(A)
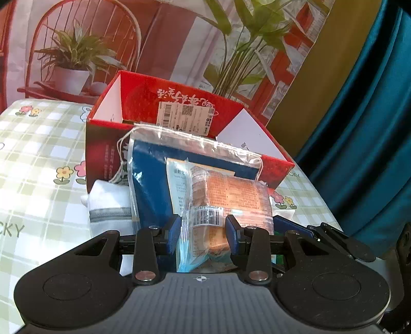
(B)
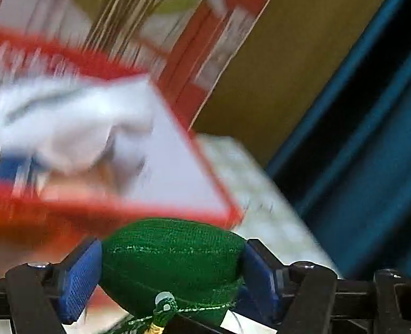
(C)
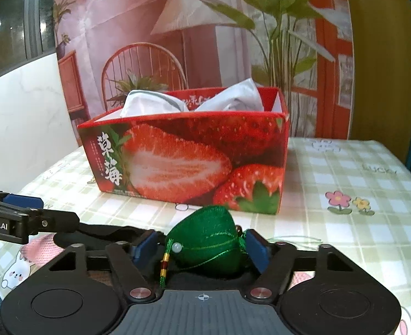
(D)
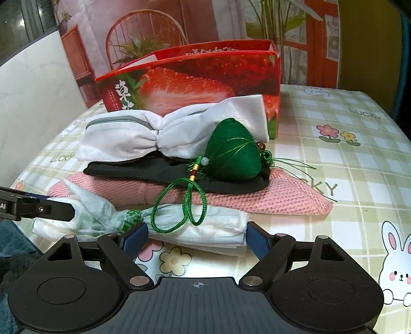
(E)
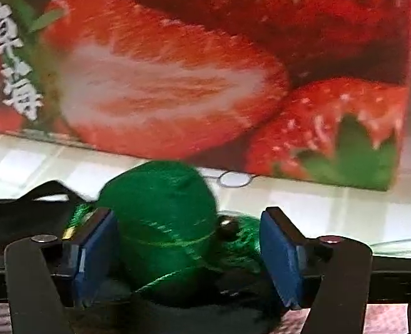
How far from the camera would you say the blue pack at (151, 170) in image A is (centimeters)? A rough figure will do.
I'd estimate 19 cm.

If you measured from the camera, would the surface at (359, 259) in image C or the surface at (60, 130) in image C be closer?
Pretty sure it's the surface at (359, 259) in image C.

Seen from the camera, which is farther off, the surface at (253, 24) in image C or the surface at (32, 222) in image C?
I think the surface at (253, 24) in image C.

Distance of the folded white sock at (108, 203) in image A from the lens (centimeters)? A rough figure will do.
Roughly 17 cm.

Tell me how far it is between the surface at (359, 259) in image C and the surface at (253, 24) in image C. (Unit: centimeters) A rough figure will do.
About 58 cm, straight-line.

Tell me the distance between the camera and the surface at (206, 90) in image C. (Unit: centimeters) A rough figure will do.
I'd say 42 cm.

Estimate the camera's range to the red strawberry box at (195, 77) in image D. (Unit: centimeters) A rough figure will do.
Maybe 24 cm.

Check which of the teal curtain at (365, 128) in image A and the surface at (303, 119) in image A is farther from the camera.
The surface at (303, 119) in image A, it's more distant.

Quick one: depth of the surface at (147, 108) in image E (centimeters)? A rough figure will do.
About 28 cm.

